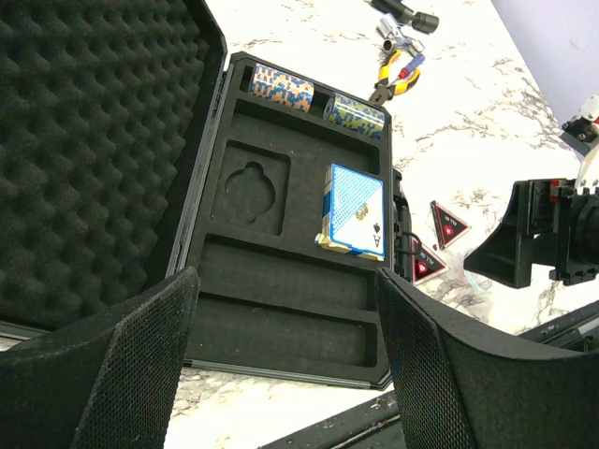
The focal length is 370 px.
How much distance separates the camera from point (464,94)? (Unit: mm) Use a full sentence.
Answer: The camera is separated from point (464,94) by 643 mm.
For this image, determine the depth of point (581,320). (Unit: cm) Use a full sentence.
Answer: Looking through the camera, point (581,320) is about 54.4 cm away.
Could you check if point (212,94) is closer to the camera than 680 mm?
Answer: yes
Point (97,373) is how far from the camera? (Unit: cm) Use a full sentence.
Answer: The z-distance from the camera to point (97,373) is 7.7 cm.
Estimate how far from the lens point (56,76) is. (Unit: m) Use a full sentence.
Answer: Point (56,76) is at a depth of 0.233 m.
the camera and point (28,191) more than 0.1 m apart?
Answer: yes
